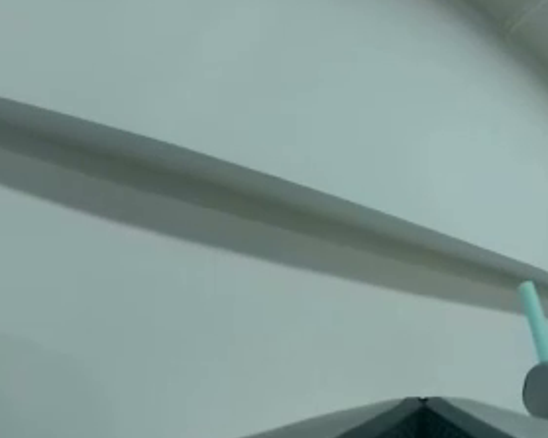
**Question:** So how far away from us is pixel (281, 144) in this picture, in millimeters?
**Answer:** The depth is 721 mm.

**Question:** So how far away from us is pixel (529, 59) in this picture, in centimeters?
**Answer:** Pixel (529, 59) sits about 126.1 cm away.

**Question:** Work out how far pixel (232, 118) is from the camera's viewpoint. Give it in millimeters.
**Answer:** About 725 mm from the camera.

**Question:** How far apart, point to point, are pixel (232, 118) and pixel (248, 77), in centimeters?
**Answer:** 14.0 cm or so.

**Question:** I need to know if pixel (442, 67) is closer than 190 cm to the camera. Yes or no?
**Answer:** Yes

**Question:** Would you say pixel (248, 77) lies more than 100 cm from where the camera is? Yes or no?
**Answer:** No

